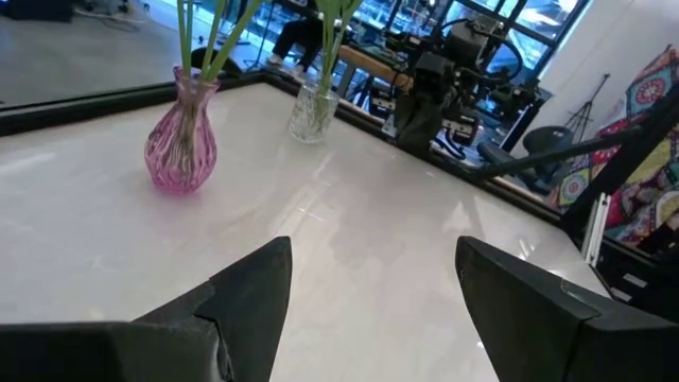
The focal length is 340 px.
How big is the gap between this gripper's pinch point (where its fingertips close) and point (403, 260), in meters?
0.289

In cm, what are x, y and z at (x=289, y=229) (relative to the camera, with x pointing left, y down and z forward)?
(5.5, 3.6, 35.0)

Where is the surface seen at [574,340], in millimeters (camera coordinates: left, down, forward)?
(-40, 25, 59)

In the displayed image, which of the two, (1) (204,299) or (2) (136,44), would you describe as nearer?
(1) (204,299)

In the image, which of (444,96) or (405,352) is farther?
(444,96)

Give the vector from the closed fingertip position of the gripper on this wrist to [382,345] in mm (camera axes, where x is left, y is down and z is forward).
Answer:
(-21, 102, 164)

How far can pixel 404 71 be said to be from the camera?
21.61 inches

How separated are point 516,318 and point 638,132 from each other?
74.6 cm

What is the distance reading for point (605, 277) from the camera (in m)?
0.721

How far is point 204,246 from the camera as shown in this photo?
0.934ft

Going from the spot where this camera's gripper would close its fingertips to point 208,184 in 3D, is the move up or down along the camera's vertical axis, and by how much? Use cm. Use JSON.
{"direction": "up", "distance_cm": 3.0}

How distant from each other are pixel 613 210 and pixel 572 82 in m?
1.847

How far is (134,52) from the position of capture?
2852 mm

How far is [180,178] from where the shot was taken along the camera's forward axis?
31.7cm

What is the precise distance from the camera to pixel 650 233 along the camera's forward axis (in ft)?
7.506

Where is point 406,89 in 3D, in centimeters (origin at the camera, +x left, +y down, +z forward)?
(-10.6, -17.3, 56.8)

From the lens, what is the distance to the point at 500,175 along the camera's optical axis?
71.7 cm

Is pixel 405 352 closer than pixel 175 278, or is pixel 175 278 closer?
pixel 175 278

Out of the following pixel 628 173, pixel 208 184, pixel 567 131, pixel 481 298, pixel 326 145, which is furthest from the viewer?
pixel 567 131

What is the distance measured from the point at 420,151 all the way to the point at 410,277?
0.418m

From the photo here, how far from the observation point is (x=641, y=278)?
0.704 m

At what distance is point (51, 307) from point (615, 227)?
3.307 metres

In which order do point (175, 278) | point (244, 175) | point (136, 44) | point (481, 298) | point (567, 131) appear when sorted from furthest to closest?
point (136, 44) > point (567, 131) > point (244, 175) > point (175, 278) > point (481, 298)

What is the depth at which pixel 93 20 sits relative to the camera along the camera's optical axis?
309.7 cm

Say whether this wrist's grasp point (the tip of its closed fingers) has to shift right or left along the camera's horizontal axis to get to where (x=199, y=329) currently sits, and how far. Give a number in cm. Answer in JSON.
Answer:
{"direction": "left", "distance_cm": 3.3}

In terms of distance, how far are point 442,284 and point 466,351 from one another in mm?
84

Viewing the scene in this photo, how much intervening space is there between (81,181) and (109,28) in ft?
12.206
